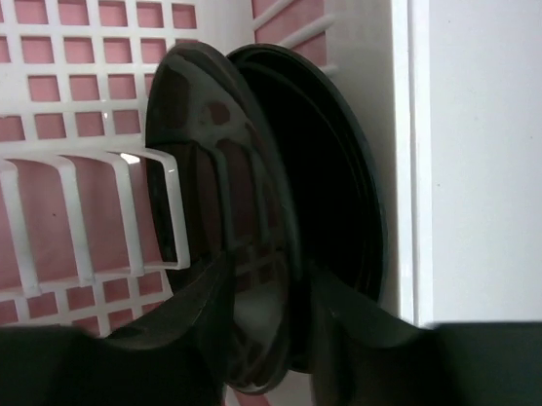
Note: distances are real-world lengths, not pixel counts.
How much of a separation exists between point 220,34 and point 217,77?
107 millimetres

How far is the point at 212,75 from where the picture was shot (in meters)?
0.146

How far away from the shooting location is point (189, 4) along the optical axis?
0.229 meters

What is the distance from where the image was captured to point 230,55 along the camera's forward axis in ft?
0.568

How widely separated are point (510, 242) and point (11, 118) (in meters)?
0.437

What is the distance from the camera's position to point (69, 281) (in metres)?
0.205

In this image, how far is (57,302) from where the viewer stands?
0.223 meters

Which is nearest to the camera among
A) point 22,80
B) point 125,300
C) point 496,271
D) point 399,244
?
point 399,244

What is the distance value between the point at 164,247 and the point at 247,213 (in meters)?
0.086

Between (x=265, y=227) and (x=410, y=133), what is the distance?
0.062 metres

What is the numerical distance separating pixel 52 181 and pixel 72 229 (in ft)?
0.108

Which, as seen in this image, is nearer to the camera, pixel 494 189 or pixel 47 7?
pixel 47 7

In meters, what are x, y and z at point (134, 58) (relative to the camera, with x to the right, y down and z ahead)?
(-0.079, -0.083, 0.222)

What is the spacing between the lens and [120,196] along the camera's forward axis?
0.190 meters

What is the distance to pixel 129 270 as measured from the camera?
210 millimetres

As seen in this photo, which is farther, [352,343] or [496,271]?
[496,271]

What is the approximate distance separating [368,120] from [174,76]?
0.288ft

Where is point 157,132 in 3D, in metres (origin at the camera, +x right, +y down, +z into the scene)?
(-0.059, -0.037, 0.201)

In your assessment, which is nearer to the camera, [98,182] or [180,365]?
[180,365]

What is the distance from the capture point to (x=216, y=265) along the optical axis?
128 mm

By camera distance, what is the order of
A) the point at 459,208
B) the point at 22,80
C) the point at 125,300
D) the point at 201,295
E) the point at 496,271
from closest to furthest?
the point at 201,295 → the point at 22,80 → the point at 125,300 → the point at 459,208 → the point at 496,271

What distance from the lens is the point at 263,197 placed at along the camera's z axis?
0.437ft

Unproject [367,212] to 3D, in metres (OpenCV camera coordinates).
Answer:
(0.035, 0.004, 0.139)
